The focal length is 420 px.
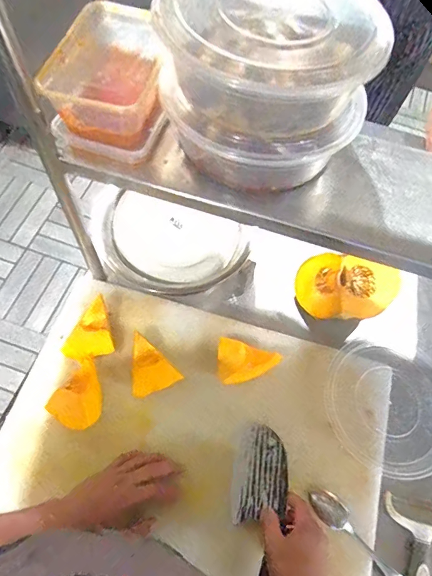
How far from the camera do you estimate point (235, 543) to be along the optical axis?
58.8 centimetres

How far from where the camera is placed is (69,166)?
555 millimetres

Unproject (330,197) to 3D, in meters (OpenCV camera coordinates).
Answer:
(0.157, -0.122, 0.570)

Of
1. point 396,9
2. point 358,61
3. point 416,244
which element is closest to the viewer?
point 358,61

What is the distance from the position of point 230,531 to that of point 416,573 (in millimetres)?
282

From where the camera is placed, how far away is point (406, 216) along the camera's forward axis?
0.52m

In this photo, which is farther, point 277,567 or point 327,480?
point 327,480

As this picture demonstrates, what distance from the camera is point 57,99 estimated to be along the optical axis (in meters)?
0.47

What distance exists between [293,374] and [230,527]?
261 mm

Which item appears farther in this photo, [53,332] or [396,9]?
[396,9]

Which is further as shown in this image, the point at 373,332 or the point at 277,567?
the point at 373,332

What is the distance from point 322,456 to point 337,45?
57.7 centimetres

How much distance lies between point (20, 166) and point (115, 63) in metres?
1.66

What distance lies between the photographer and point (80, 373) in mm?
661

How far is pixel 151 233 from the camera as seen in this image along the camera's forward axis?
76.8cm

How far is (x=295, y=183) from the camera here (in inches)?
20.95

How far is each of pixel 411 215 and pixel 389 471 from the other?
1.353 feet

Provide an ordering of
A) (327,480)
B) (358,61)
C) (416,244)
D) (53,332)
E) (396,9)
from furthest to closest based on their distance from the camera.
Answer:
(396,9), (53,332), (327,480), (416,244), (358,61)

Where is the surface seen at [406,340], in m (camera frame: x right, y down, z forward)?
(0.372, 0.104, 0.798)

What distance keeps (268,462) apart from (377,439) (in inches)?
7.76

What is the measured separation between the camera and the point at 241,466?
637mm

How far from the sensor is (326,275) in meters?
0.75

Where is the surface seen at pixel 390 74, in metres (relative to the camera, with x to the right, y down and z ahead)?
(0.508, -0.616, 1.231)
